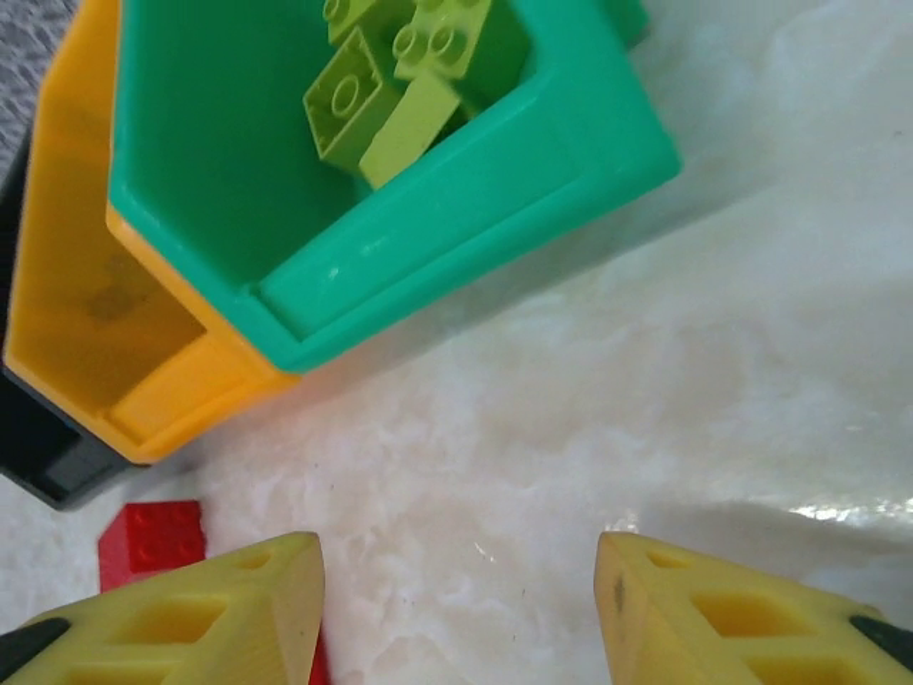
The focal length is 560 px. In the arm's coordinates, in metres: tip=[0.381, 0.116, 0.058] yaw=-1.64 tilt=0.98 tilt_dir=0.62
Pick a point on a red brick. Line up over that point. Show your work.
Red brick: pixel (150, 540)
Where the gripper would land: (600, 540)
Offset right in the picture ~ -0.200 m
Offset up in the picture ~ -0.009 m
Picture right, in the arm's axes = (cos(yaw), sin(yaw)) = (cos(-1.64), sin(-1.64)) = (-0.069, -0.998)
Picture up, in the arm's axes = (-sin(yaw), cos(yaw)) = (0.998, -0.069)
Move = offset right * picture right + offset up * picture up = -0.200 * (-0.069, -0.998) + (-0.009) * (0.998, -0.069) = (0.005, 0.200) m
New position = tip + move = (0.381, 0.116) + (0.005, 0.200) = (0.386, 0.316) m
Distance to move = sqrt(0.005**2 + 0.200**2) = 0.200 m
Already lined up (within 0.02 m)? 0.200 >= 0.02, so no
